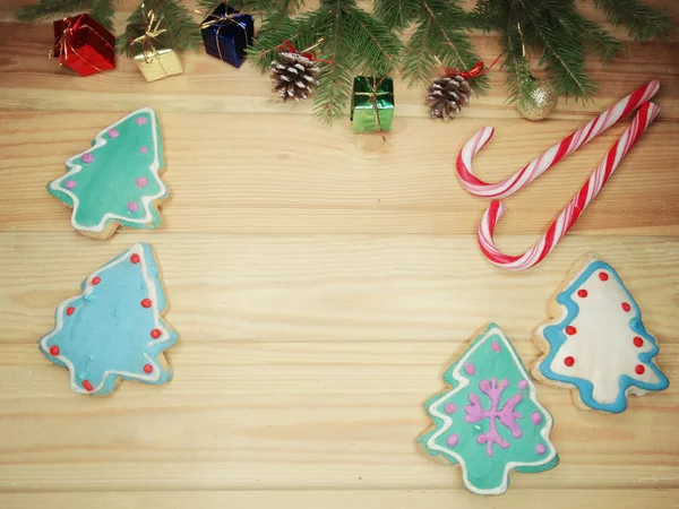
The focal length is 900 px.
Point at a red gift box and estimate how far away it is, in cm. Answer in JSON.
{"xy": [84, 45], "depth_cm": 55.4}
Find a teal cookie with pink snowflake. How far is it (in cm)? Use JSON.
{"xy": [490, 416], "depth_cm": 52.4}
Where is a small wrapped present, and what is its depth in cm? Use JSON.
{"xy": [154, 49], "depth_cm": 55.8}
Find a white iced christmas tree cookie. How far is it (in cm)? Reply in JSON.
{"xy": [598, 342], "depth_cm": 53.7}
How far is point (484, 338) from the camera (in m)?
0.533
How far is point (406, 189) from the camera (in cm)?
56.6
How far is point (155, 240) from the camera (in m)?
0.552
